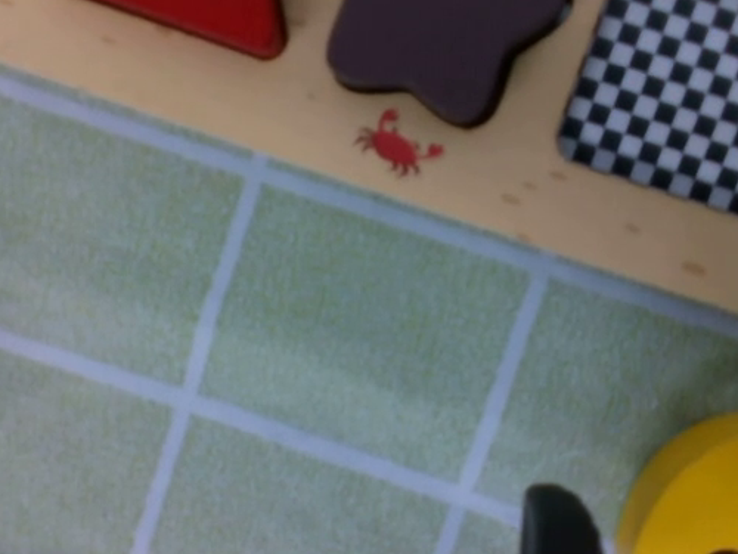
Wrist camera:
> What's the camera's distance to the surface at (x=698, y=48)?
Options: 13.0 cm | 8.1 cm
13.0 cm
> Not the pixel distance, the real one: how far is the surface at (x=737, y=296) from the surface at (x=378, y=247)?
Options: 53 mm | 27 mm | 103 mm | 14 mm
53 mm
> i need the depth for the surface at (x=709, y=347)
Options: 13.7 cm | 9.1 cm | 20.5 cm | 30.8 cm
13.7 cm
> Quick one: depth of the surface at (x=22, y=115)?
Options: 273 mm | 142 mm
142 mm
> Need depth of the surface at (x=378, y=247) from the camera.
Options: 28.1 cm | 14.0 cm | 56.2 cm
14.0 cm
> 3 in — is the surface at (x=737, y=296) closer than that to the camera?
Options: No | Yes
No
